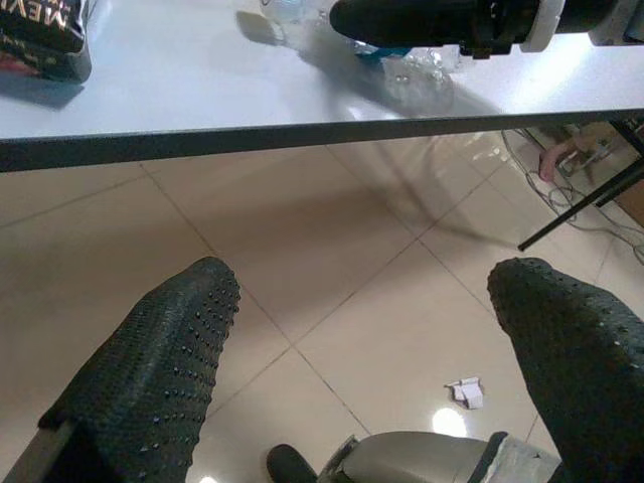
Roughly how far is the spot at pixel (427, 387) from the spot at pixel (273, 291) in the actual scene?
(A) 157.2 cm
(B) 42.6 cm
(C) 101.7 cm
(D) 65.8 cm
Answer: (B) 42.6 cm
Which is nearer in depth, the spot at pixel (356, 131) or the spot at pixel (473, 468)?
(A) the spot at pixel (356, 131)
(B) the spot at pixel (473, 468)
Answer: (A) the spot at pixel (356, 131)
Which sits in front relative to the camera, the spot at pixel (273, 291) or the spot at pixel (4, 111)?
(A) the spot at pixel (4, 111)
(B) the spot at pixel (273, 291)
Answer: (A) the spot at pixel (4, 111)
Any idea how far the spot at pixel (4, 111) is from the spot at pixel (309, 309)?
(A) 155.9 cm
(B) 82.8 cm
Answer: (B) 82.8 cm
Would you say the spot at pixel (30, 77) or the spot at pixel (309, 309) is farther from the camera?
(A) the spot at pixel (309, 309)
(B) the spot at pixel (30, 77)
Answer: (A) the spot at pixel (309, 309)
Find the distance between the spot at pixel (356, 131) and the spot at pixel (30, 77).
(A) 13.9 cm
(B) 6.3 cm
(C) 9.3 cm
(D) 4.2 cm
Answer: (A) 13.9 cm
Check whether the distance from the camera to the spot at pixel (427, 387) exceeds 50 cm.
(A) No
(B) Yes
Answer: (B) Yes
